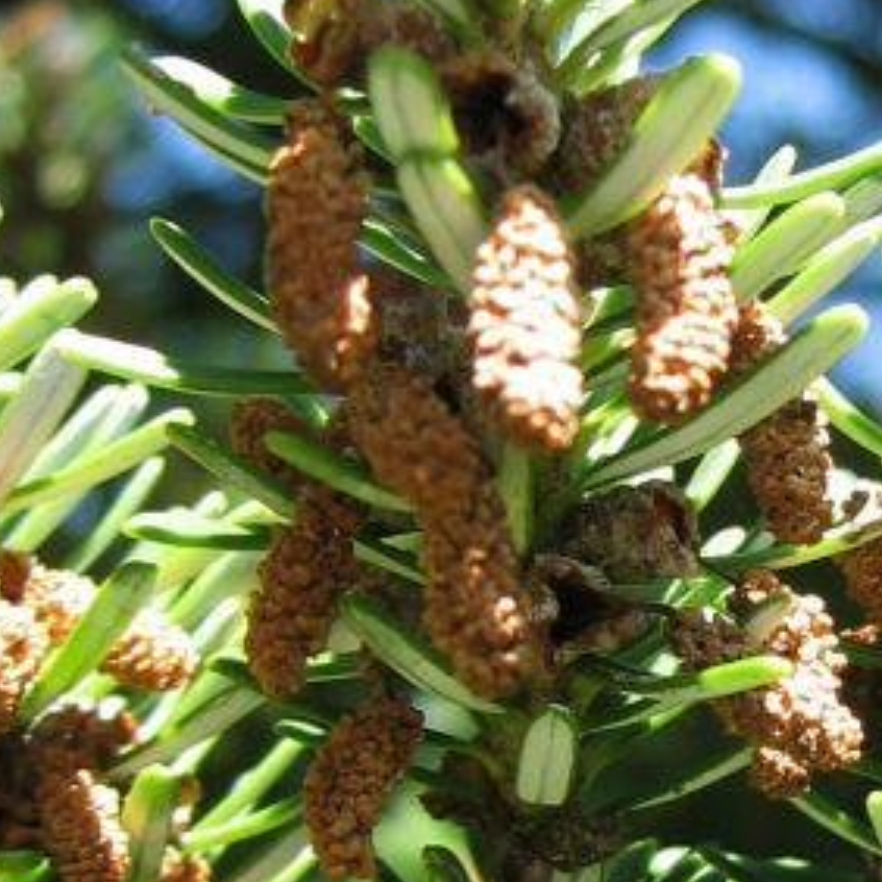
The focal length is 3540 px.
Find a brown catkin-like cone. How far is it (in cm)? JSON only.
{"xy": [320, 245], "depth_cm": 17.6}
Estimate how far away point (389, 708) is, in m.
0.190
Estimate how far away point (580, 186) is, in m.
0.185
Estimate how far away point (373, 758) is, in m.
0.187
